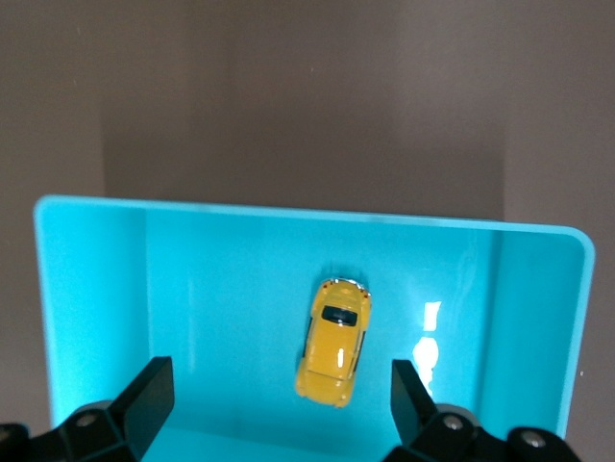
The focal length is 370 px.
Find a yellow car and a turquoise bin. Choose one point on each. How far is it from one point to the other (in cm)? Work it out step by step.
Yellow car: at (342, 302), depth ≈ 28.4 cm
Turquoise bin: at (204, 284), depth ≈ 33.1 cm
Gap across the image ≈ 11.9 cm
Depth gap = 33.1 - 28.4 = 4.7 cm
Distance = sqrt(gap across the image^2 + depth gap^2) = sqrt(11.9^2 + 4.7^2) = 12.8 cm
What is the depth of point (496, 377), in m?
0.276
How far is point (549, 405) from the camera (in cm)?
20.6
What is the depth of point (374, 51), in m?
0.277
